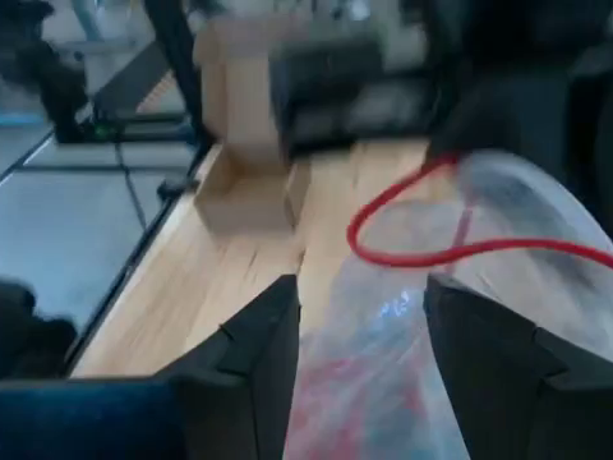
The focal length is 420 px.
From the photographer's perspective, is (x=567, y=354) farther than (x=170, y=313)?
No

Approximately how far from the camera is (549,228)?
5.16 inches

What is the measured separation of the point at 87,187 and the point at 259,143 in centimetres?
183.5

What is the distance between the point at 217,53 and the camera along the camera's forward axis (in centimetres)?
49.7

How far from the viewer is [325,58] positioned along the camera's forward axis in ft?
0.384

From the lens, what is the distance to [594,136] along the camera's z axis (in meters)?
0.125

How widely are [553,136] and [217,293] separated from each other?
347 millimetres

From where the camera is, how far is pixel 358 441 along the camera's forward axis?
29.0 cm

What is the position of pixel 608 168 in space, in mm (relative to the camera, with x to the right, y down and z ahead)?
(94, -19, 124)

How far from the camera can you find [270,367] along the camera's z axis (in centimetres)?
7.1

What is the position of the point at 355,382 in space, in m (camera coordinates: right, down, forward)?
(0.039, 0.118, 0.321)

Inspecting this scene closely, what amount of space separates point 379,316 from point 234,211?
19.2 cm

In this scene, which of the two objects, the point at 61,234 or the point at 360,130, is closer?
the point at 360,130

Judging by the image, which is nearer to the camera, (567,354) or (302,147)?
(567,354)

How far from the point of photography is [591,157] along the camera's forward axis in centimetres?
12.6

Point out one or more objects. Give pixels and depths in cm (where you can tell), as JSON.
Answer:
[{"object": "bag", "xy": [368, 352], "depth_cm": 33.8}, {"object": "red rubber band", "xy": [484, 247]}]

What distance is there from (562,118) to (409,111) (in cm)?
4.8

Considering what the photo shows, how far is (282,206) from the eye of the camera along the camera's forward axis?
1.420ft
